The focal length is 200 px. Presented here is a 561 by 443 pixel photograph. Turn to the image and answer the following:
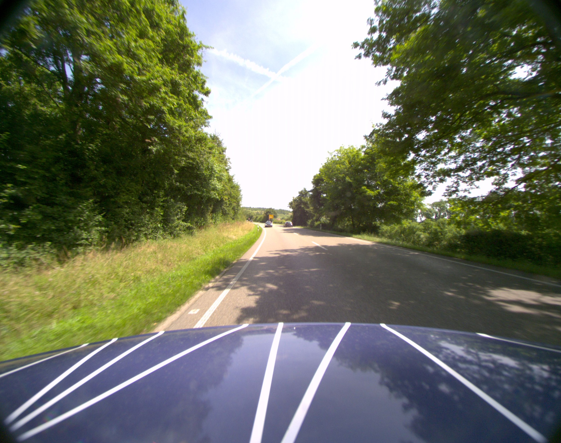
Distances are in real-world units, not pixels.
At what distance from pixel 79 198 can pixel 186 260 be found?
4283 mm

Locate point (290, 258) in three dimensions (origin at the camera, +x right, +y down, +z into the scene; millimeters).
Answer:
(426, 1651, 8880)

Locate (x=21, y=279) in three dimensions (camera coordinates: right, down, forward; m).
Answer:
(-6.20, 1.40, 4.75)

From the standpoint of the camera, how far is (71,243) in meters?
6.08

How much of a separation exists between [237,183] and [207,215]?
1319cm

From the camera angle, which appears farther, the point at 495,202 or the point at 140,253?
the point at 495,202

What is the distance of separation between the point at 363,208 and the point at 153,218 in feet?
66.1

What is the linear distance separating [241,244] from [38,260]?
9.07 meters

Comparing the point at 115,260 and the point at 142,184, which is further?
the point at 142,184

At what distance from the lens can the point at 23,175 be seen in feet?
16.9

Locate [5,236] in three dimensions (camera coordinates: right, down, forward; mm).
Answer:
(-6655, 379, 4814)

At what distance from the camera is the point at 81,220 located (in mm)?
6670

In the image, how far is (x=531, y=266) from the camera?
6.92 metres

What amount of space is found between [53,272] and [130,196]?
4634 millimetres

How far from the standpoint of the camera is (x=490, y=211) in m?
10.1

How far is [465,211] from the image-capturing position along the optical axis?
10790mm

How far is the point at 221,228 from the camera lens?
20.7m

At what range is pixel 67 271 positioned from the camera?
490 centimetres

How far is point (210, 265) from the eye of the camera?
7.11m

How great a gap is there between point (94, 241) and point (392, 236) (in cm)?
5295

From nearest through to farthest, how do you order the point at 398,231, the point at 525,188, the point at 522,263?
the point at 522,263
the point at 525,188
the point at 398,231

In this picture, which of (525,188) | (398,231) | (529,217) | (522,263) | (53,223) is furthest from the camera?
(398,231)

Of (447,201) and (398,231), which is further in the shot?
(398,231)
